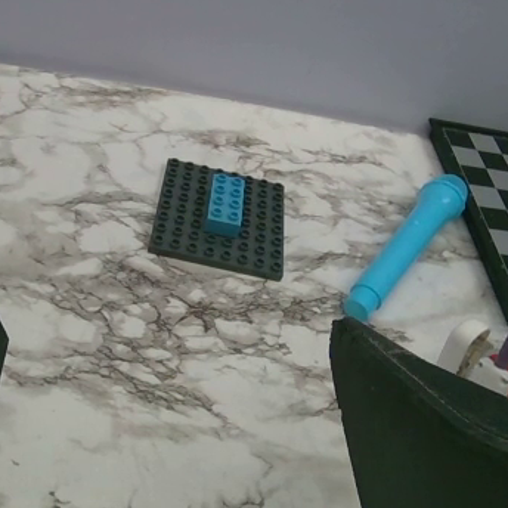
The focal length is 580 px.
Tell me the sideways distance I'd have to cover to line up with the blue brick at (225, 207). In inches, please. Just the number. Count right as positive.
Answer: 1.6
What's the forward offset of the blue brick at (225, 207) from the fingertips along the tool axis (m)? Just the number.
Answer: 0.308
